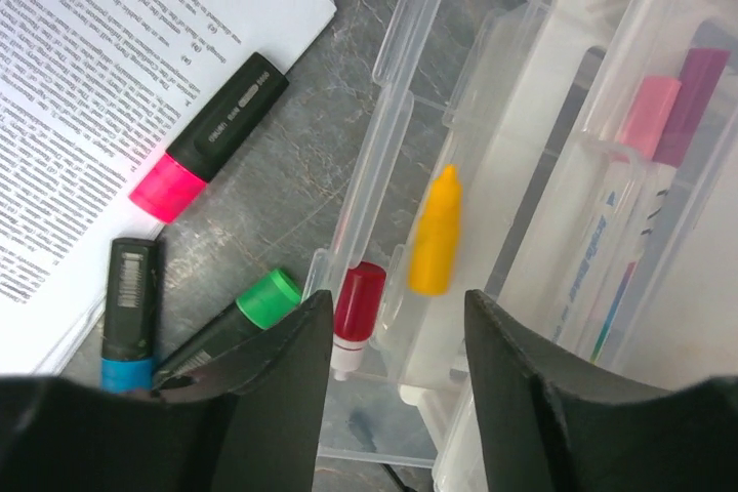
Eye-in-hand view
What about the green marker located at [269, 301], within 6 centimetres of the jaw tips? (yes/no)
Answer: No.
Is the yellow cap located at [434, 250] beyond where the jaws end up after a 4 centimetres advance along their pointing direction? (yes/no)
Answer: Yes.
Estimate depth: the blue marker located at [132, 276]. (in cm)
Answer: 25.1 centimetres.
can u tell if the yellow cap located at [434, 250] is left or right of gripper
Answer: Right.
what's the side-to-side gap from the fingers to the blue marker located at [132, 276]
(in cm)
Answer: 15.3 centimetres to the left.
